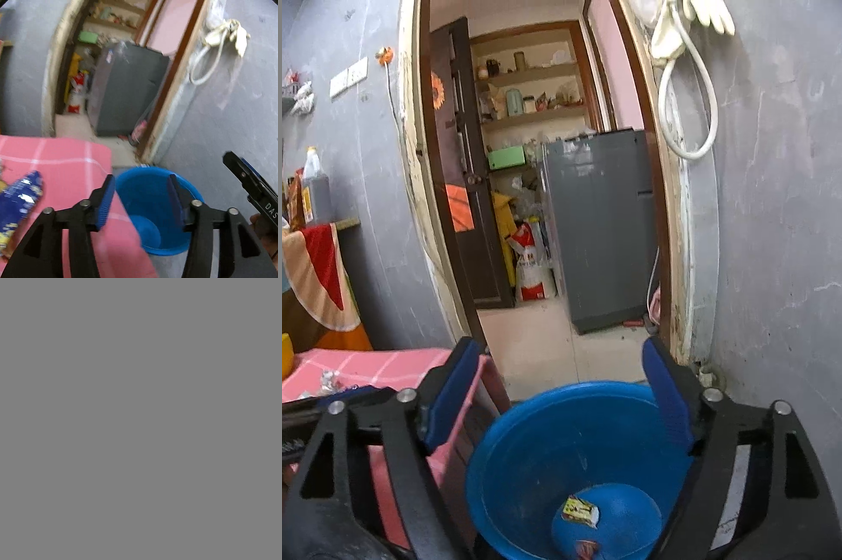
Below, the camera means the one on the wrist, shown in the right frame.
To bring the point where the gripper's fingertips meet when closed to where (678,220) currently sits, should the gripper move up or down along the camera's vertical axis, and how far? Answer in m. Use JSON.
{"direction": "up", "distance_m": 0.197}

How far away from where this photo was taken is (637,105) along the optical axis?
3.489 ft

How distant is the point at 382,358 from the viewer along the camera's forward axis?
33.0 cm

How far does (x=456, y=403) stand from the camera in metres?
0.089

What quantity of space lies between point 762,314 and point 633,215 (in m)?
0.658

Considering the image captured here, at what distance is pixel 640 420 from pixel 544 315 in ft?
3.875

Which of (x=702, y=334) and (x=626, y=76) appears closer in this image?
(x=702, y=334)

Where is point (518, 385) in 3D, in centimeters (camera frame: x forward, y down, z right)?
(95.3, 40.6, -16.3)

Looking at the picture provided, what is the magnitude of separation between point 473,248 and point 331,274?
1.020 meters

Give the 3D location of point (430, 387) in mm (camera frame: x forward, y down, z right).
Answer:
(82, 39, -47)

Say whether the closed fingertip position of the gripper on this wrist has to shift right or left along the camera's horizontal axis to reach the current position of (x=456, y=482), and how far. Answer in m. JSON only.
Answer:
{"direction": "left", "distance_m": 0.104}

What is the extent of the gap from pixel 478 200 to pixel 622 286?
903 millimetres

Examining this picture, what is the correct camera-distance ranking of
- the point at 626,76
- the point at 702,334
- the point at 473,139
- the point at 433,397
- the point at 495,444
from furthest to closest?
1. the point at 473,139
2. the point at 626,76
3. the point at 702,334
4. the point at 495,444
5. the point at 433,397

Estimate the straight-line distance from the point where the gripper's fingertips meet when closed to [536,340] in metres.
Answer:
1.129

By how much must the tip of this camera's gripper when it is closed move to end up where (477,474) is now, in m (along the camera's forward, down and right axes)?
(0.102, 0.191, -0.095)

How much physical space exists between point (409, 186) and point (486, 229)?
84.5cm

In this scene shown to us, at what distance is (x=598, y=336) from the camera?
1.169 meters

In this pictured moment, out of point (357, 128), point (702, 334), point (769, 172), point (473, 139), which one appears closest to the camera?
point (769, 172)

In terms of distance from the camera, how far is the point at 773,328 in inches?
18.56

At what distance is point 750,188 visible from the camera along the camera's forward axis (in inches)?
18.97

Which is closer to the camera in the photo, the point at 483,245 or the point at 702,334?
the point at 702,334

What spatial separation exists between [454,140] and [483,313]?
3.480ft

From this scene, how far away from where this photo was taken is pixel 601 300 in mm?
1142

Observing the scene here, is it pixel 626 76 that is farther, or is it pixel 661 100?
pixel 626 76

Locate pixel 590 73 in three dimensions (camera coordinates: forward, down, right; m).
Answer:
(1.454, -1.469, 0.212)

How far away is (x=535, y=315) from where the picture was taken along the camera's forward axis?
147.5 centimetres

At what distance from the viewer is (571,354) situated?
1.084m
